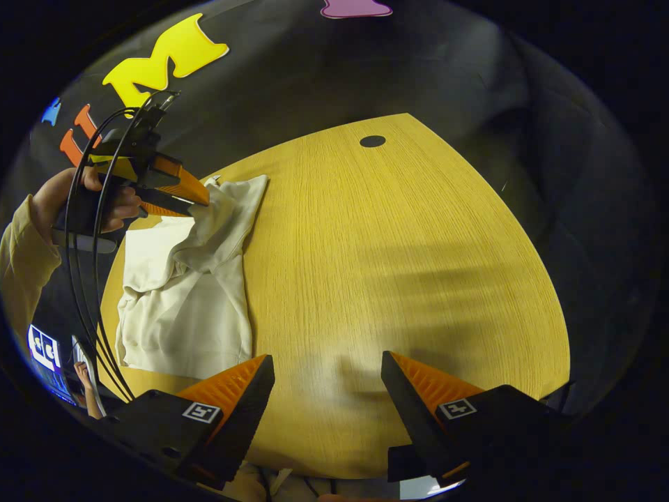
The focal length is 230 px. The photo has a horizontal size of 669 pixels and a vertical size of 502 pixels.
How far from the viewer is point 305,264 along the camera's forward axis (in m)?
0.291

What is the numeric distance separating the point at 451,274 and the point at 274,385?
0.249m

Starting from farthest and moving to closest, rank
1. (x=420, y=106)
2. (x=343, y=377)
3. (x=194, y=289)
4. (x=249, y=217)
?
(x=420, y=106) > (x=249, y=217) > (x=194, y=289) > (x=343, y=377)

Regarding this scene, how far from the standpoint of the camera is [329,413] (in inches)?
6.86

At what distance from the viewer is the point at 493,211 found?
0.789 feet

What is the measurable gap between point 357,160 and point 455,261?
0.923 feet

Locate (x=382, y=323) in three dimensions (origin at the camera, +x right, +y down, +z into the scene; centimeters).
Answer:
(5.1, 8.6, 21.9)

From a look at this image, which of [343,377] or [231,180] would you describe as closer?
[343,377]

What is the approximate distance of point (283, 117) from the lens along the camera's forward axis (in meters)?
0.471

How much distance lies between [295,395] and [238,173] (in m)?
0.566

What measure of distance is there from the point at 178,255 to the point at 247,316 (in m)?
0.170

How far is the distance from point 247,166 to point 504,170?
29.58 inches

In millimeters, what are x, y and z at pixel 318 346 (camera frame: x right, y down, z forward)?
(-17, 119, 224)

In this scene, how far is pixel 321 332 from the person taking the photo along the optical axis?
23.3cm

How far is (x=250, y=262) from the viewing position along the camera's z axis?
32.3cm

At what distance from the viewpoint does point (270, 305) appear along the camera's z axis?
27.1cm

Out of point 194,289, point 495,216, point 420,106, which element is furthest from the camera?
point 420,106

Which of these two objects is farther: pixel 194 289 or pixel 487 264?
pixel 194 289

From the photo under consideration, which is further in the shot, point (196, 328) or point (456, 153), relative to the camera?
point (456, 153)

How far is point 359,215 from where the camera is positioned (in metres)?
0.312

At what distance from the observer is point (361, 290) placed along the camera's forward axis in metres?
0.248

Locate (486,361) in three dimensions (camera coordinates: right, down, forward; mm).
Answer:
(154, 123, 158)

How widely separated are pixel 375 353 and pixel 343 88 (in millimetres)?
606
